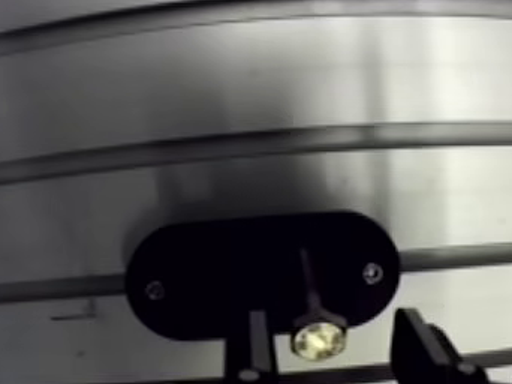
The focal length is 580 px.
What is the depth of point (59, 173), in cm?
21.3
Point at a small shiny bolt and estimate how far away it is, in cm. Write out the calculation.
Position in the image: (319, 339)
Opposite edges: (292, 341), (345, 341)
Span in the image = 345 − 292 = 53 px
Physical span ≈ 1.7 cm
Depth = focal length × physical span ÷ span in the image = 580 × 1.7 ÷ 53 = 18.6 cm
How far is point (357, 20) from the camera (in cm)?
18.8
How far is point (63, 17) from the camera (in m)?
0.187
